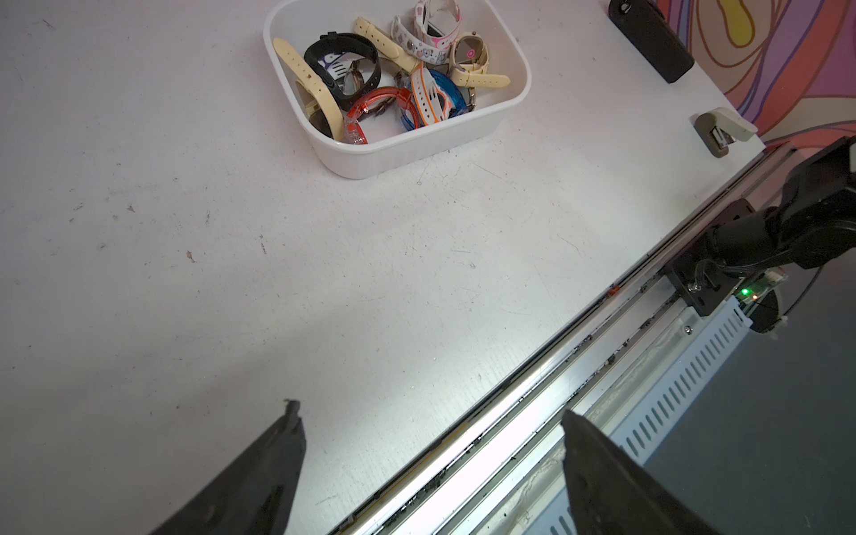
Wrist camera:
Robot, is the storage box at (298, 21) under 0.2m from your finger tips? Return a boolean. False
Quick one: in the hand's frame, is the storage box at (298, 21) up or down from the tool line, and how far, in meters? 0.15m up.
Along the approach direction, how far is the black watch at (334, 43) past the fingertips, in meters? 0.30m.
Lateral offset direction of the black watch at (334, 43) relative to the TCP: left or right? Left.
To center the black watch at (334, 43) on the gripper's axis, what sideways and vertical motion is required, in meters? 0.09m left / 0.14m up.
